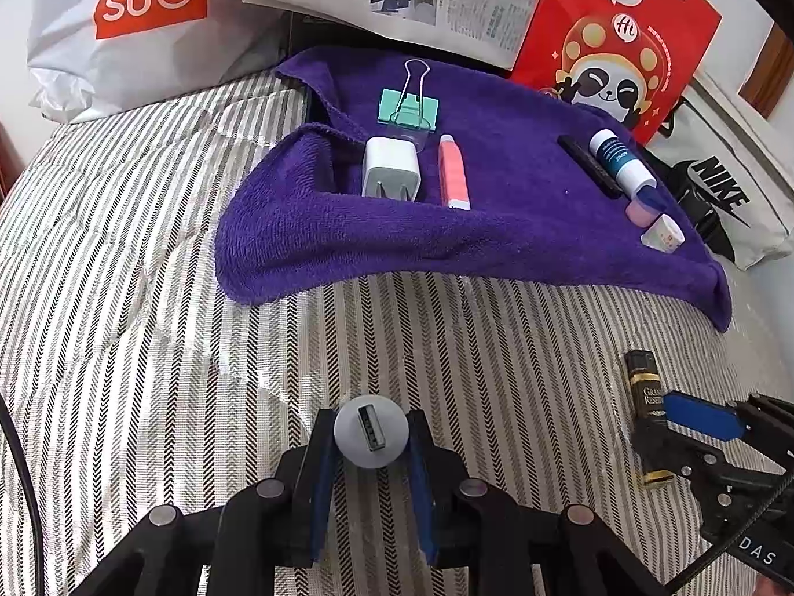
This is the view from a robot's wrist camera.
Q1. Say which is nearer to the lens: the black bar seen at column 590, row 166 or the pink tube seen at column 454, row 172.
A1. The pink tube

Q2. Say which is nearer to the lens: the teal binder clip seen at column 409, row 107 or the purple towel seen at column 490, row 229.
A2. The purple towel

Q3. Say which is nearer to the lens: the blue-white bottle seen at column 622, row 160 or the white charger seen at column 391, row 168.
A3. The white charger

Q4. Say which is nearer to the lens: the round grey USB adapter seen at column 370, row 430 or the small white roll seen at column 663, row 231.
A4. The round grey USB adapter

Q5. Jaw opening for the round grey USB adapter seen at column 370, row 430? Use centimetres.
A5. Approximately 2.3 cm

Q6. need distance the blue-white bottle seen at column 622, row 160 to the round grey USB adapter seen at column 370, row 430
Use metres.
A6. Approximately 0.334 m

